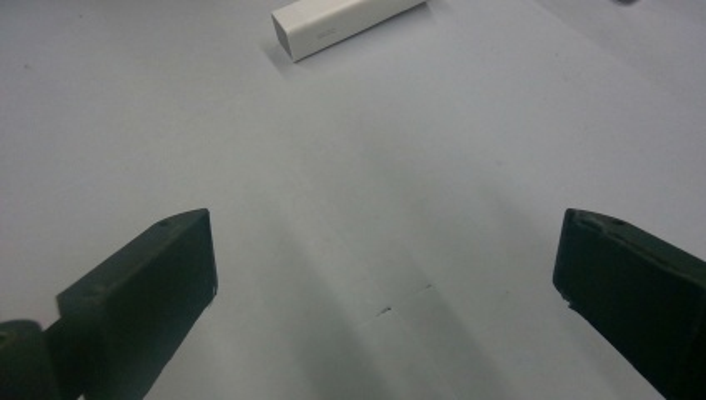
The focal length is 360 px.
Point (437, 25) is it farther from camera than point (192, 194)?
yes

Is distance camera to the white tube located at (342, 25) smaller than 40 centimeters?
yes

How far is the white tube located at (342, 25) to point (192, 194) in cm?
11.1

What's the length of the vector from point (437, 25) to point (32, 22) in cm?
22.8

How far off is point (417, 324) from whoever took this picture in cm?
13.1

Tell me the distance between the camera and point (32, 264). Measure in cm.
14.2

whether point (545, 212) is farther from the viewer than point (398, 52)
no

